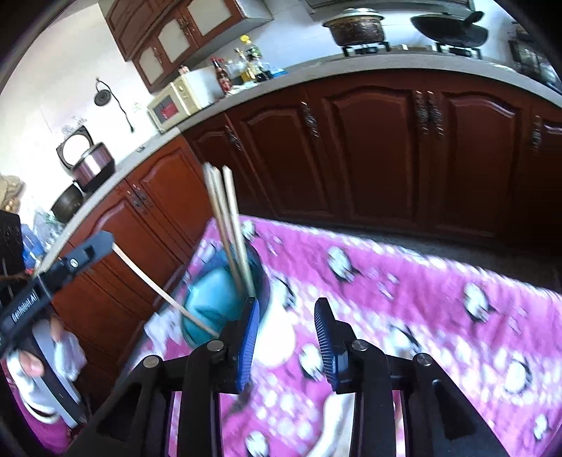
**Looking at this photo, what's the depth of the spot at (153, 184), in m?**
0.960 meters

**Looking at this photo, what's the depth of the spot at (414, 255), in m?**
0.235 meters

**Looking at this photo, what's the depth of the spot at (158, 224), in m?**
1.038 meters

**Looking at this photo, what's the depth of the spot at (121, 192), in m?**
0.822 meters

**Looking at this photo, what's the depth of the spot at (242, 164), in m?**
1.035 meters

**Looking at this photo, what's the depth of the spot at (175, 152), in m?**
1.019 meters

